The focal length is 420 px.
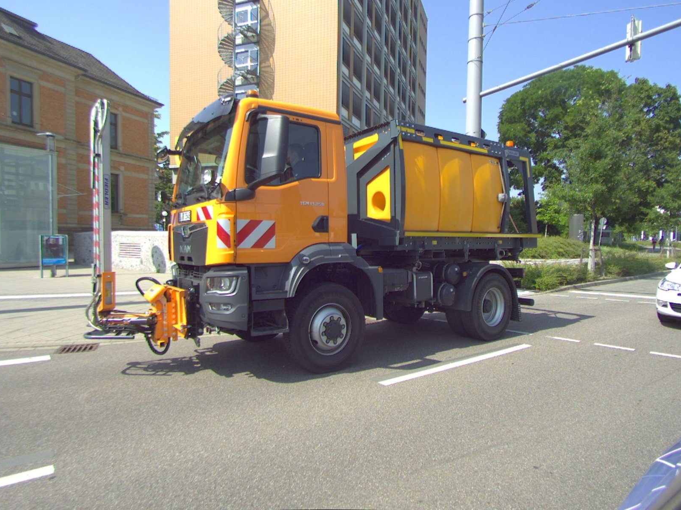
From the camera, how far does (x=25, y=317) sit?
24.5ft

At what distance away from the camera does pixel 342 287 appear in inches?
232

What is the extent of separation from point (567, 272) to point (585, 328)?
7.57 meters

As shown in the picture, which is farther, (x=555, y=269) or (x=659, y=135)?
(x=659, y=135)

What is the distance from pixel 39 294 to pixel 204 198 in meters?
7.44

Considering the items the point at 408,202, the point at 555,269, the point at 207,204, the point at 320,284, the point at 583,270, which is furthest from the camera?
the point at 583,270

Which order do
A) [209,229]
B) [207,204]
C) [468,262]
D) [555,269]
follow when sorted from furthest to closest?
[555,269], [468,262], [207,204], [209,229]

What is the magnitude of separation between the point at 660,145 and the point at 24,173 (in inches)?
1900

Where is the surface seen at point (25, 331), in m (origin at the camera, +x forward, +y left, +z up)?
(6.59, 4.99, -1.17)

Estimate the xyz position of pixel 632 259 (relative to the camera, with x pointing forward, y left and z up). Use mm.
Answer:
(19289, -13102, -170)

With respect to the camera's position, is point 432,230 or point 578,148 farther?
point 578,148

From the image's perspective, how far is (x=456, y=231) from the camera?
6119mm

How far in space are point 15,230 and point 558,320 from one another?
679 inches

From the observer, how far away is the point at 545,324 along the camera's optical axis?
311 inches

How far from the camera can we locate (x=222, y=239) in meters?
4.35

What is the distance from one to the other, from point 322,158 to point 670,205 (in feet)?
88.3

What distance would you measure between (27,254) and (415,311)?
14.7 meters

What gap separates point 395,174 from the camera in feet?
18.7

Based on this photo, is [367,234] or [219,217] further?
[367,234]

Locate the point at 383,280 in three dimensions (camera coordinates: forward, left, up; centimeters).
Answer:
(526, -53, -30)

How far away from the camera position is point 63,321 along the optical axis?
733cm

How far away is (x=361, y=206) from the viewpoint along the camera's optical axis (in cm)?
629

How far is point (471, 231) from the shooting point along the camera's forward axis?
633 centimetres
